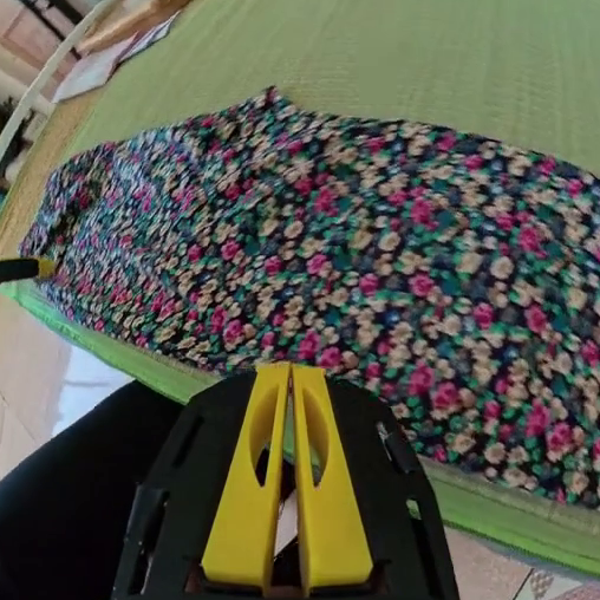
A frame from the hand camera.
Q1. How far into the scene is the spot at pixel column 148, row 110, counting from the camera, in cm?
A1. 36.5 centimetres

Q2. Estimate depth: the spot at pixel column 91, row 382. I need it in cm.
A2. 88.5 centimetres

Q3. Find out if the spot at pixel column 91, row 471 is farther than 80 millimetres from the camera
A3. yes

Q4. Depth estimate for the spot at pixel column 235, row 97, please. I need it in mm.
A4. 302 millimetres

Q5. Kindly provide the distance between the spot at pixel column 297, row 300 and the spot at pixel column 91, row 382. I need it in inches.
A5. 38.2 inches

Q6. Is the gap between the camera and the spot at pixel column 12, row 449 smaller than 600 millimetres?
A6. no

